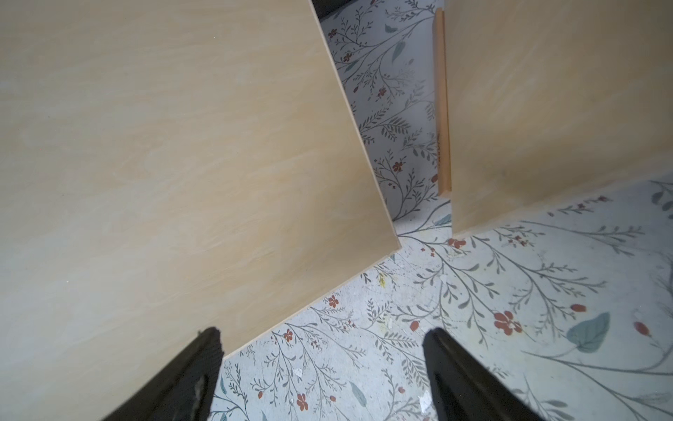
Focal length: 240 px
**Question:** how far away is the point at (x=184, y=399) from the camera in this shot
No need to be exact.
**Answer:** 7 cm.

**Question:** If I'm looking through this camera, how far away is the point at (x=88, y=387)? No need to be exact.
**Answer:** 13 cm.

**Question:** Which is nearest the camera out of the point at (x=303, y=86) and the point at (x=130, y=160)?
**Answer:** The point at (x=130, y=160).

